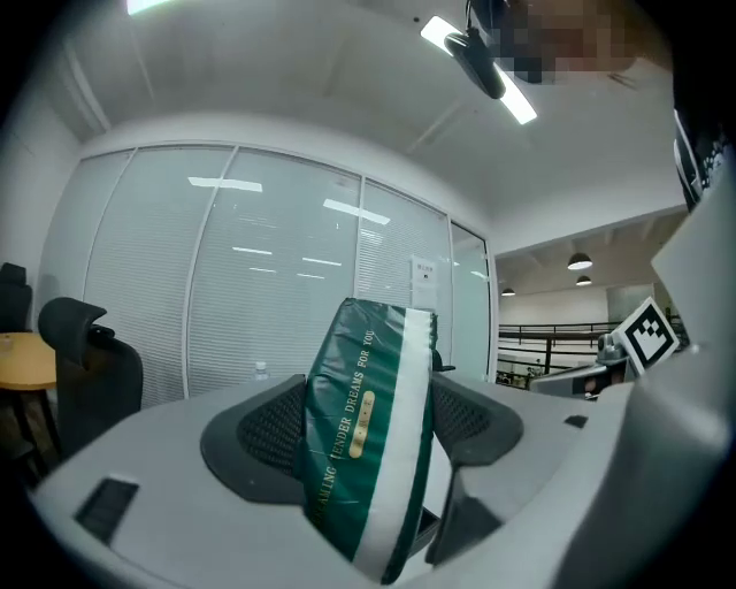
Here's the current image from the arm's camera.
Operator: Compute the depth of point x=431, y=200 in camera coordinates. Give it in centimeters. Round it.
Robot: 175 centimeters.
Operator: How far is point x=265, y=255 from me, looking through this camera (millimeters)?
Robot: 1007 millimeters.
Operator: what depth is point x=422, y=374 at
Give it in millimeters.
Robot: 84 millimeters.
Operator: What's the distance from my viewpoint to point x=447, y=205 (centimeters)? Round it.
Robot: 187 centimeters.
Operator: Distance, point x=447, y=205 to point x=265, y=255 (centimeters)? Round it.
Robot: 205 centimeters.
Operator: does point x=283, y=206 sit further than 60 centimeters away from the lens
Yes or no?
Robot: Yes.
